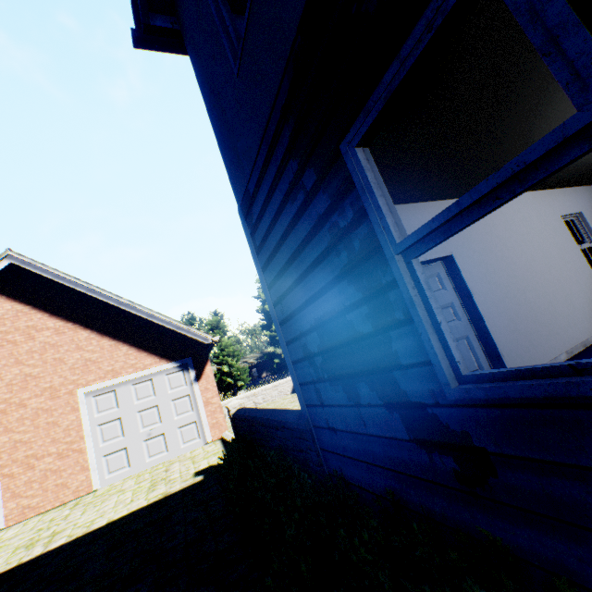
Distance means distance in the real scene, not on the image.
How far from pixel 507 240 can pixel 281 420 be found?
17.0ft

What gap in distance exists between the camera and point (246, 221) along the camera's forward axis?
372 centimetres

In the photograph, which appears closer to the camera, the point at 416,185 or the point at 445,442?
the point at 445,442

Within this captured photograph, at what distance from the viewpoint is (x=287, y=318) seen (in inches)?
126

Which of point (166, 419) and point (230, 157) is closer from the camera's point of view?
point (230, 157)

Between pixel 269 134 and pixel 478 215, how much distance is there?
2.08 meters

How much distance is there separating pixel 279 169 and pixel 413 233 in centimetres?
158

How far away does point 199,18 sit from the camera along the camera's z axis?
3.70 meters

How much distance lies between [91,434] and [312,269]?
10282 mm

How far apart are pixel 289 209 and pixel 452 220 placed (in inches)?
61.9

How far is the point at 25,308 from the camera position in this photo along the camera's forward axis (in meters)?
9.56

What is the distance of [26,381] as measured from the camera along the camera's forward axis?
354 inches

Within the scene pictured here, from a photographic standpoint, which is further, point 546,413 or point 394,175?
point 394,175

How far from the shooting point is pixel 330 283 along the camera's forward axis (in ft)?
7.55

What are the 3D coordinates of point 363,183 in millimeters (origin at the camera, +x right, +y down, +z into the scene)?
(402, -664, 1748)

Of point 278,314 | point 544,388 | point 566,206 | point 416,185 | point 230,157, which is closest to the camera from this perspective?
point 544,388

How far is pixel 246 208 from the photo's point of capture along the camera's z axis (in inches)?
142

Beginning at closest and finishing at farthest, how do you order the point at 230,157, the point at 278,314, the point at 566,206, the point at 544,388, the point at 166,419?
the point at 544,388
the point at 278,314
the point at 230,157
the point at 566,206
the point at 166,419

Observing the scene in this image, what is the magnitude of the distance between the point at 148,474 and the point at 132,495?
55.2 inches

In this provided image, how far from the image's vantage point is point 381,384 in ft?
6.58

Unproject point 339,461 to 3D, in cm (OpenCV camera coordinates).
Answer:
(42, 156, 280)

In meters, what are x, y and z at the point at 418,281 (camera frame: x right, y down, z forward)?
(0.66, -0.08, 1.60)

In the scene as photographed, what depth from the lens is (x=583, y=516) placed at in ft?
3.63
